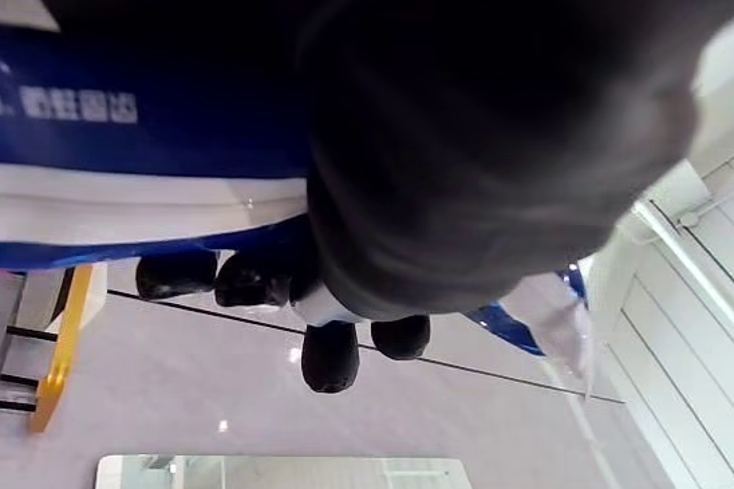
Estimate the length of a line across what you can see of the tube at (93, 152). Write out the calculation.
Real size: about 3.9 cm
Opposite edges: (93, 44), (93, 261)
Size in the image = 261 - 44 = 217 px
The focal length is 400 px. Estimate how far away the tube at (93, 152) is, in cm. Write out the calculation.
Depth = focal length * real size / size in the image = 400 * 3.9 / 217 = 7.2 cm
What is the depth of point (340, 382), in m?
0.133
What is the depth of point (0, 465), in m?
0.346
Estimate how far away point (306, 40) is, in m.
0.065
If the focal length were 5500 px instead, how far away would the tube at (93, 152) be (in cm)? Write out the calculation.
Depth = focal length * real size / size in the image = 5500 * 3.9 / 217 = 98.8 cm
